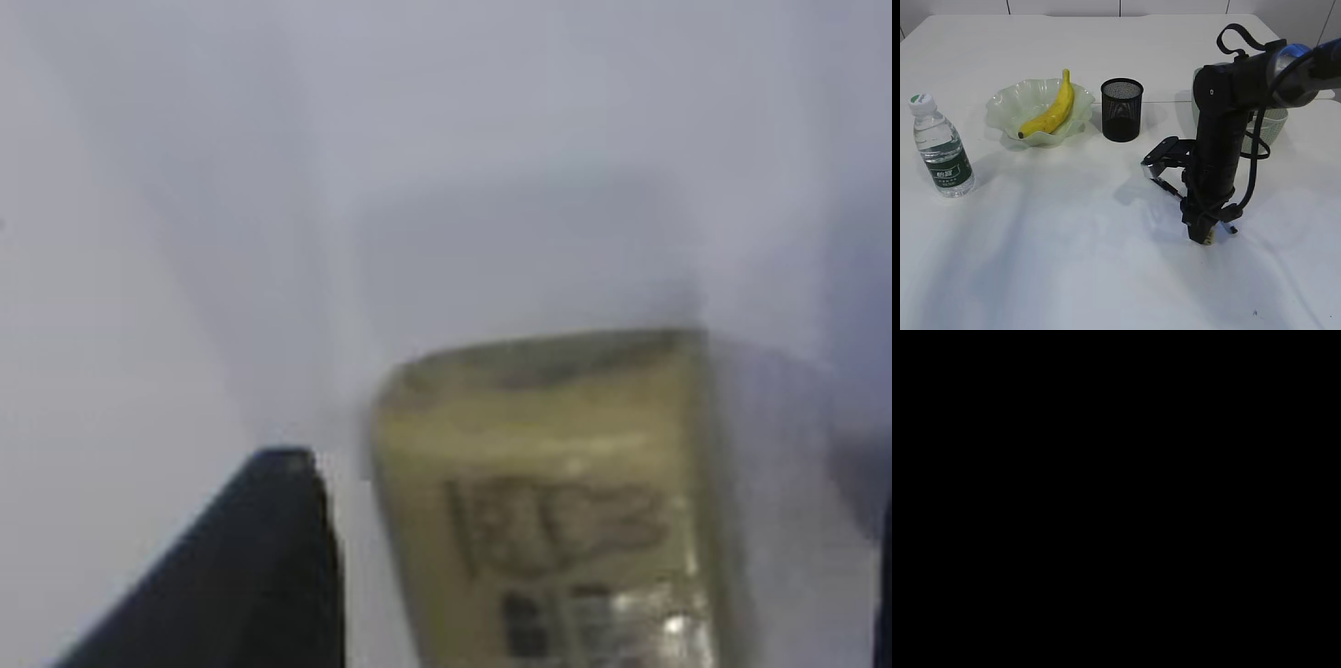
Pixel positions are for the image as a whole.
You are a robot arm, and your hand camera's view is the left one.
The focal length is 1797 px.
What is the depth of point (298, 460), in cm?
11.2
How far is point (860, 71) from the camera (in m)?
0.12
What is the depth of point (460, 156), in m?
0.12
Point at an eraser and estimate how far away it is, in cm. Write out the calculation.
Position in the image: (562, 566)
Edge pixels: (405, 604), (742, 561)
Size in pixels = sqrt((742 - 405)^2 + (604 - 561)^2) = 340 px
True size: about 2.3 cm
Distance = focal length * true size / size in pixels = 1797 * 2.3 / 340 = 12.2 cm
